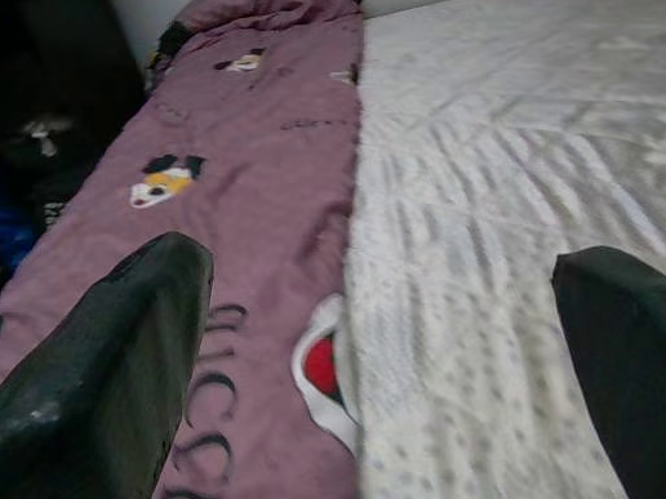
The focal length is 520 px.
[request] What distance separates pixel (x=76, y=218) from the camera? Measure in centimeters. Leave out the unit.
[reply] 69.0
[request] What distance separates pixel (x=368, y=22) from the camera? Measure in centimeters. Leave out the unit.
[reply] 120.9
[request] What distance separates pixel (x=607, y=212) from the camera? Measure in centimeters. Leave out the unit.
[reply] 47.0
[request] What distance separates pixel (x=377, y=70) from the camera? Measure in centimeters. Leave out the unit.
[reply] 92.9
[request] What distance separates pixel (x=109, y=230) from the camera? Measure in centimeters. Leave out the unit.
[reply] 63.2
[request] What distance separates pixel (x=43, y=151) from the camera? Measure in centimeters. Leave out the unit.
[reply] 110.1
